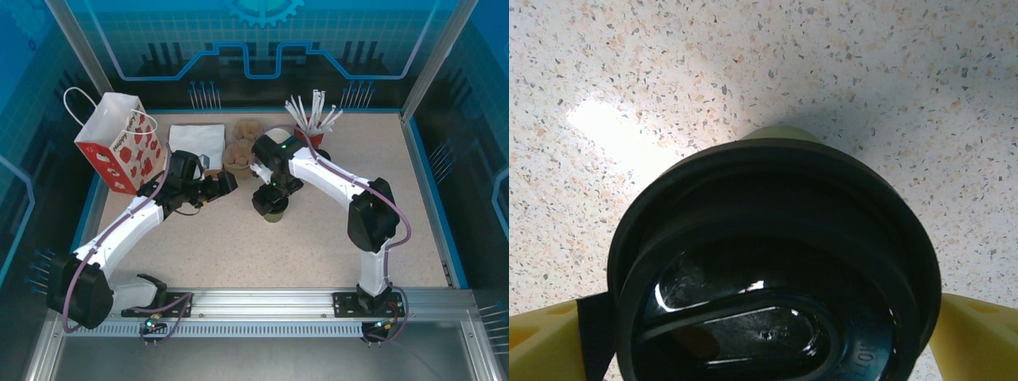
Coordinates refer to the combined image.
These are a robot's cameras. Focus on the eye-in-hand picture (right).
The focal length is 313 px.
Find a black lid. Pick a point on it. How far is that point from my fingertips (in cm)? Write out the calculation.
Where the fingertips would meet: at (769, 309), depth: about 9.3 cm
Black lid: at (771, 239), depth: about 6.6 cm
Ahead = object depth - fingertip depth = 6.6 - 9.3 = -2.7 cm
Right of the fingertips: about 0.0 cm
Down from the fingertips: about -2.5 cm
Total distance = sqrt(ahead^2 + right^2 + down^2) = sqrt((-2.7)^2 + 0.0^2 + (-2.5)^2) = 3.7 cm
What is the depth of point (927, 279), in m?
0.079
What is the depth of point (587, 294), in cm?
23.1
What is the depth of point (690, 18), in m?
0.157
